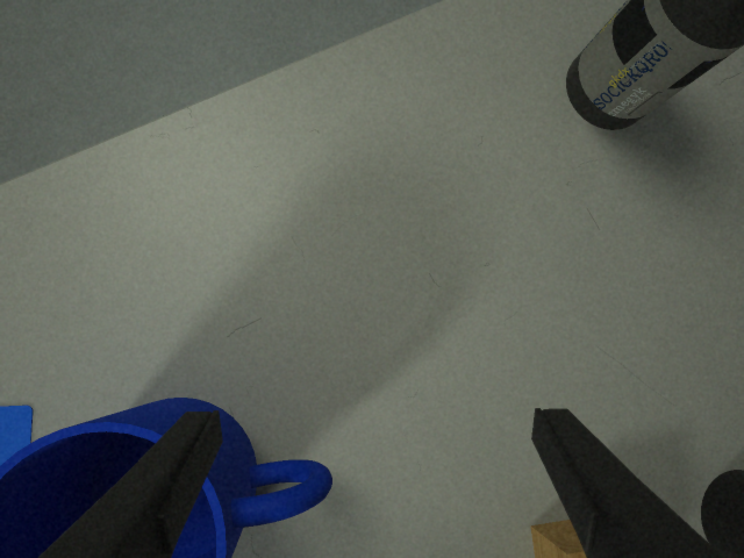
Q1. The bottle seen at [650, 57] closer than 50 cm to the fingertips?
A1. yes

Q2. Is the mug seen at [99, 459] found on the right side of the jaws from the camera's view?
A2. no

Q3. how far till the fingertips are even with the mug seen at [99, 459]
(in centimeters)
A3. 11.4 cm more.

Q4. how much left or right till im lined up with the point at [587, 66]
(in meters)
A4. 0.124 m to the right.

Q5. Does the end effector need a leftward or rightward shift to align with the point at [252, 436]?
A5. That's left.

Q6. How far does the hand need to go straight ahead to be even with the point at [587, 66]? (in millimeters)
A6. 226 mm in the pointing direction.

